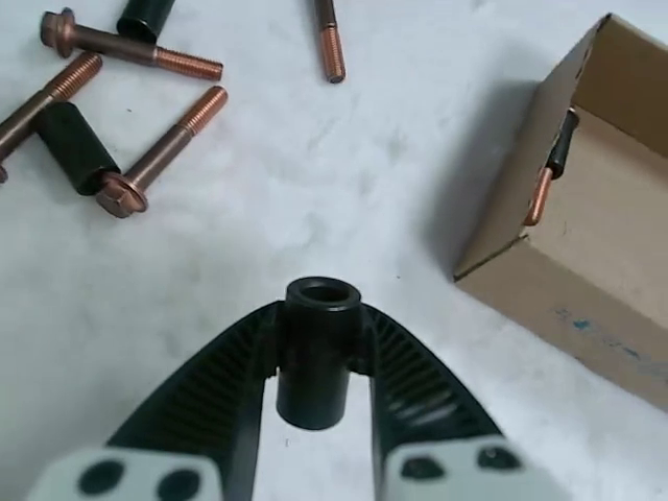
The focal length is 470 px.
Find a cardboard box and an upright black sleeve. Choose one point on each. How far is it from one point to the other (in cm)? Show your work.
Cardboard box: pixel (596, 241), depth ≈ 23.2 cm
Upright black sleeve: pixel (316, 356), depth ≈ 11.8 cm
Gap in the image plane ≈ 13.4 cm
Depth gap = 23.2 - 11.8 = 11.4 cm
Total distance = sqrt(gap in the image plane^2 + depth gap^2) = sqrt(13.4^2 + 11.4^2) = 17.6 cm
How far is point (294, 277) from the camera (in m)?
0.193
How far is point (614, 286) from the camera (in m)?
0.225
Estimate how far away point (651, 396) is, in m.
0.200
